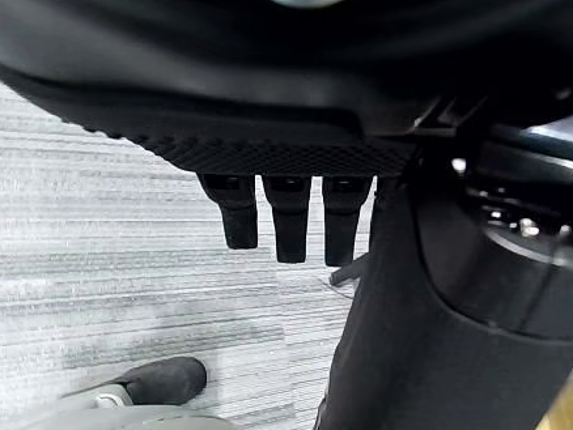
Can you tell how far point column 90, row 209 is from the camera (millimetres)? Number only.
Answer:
563
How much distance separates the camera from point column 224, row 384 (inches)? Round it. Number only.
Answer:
21
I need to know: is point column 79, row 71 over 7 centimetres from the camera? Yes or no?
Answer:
No.
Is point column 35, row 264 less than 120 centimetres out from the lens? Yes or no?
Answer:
Yes.
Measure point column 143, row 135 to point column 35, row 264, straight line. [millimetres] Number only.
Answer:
554
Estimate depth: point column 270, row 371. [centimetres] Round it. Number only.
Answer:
56
